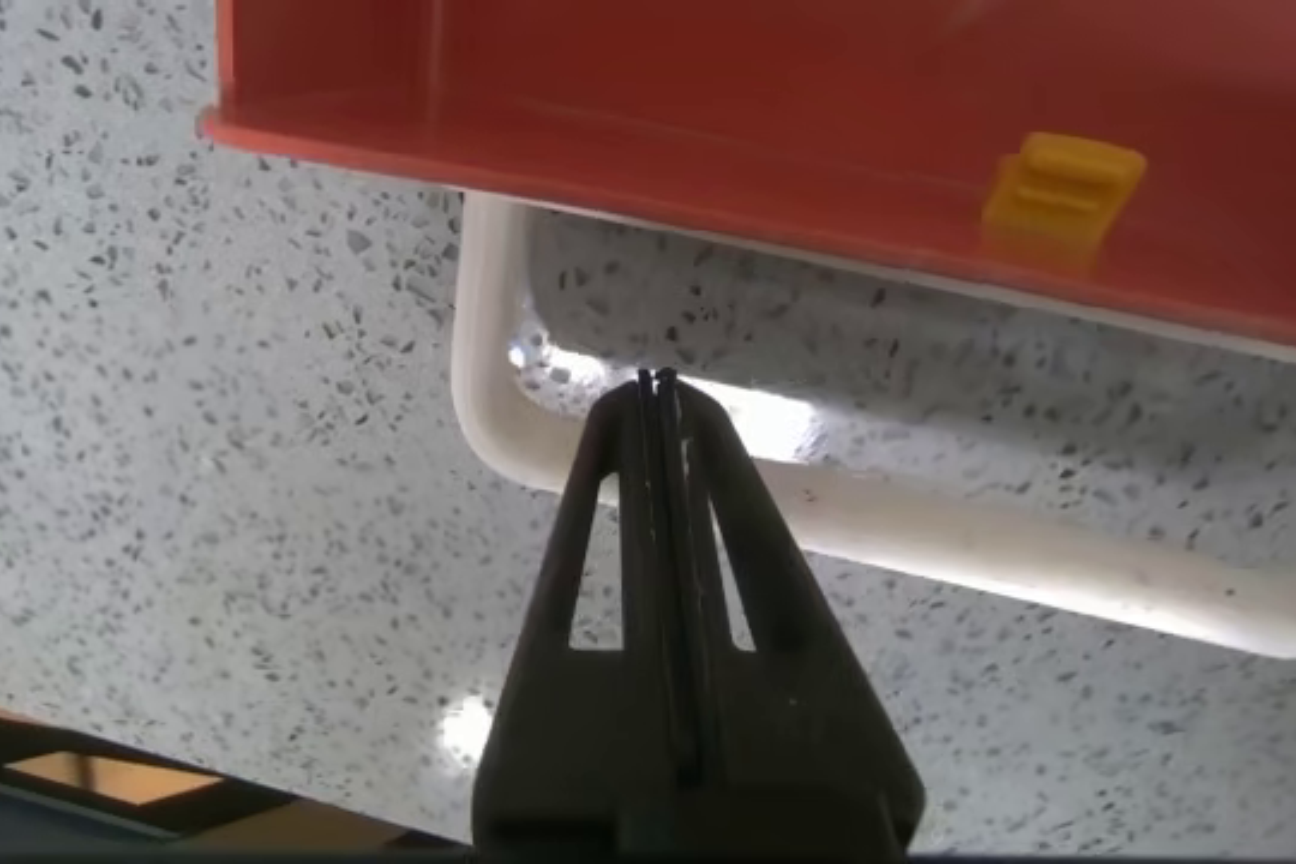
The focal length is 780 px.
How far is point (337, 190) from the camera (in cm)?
15.2
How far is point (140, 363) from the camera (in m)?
0.176
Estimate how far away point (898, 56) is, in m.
0.125
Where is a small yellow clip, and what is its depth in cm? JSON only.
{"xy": [1064, 195], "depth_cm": 11.8}
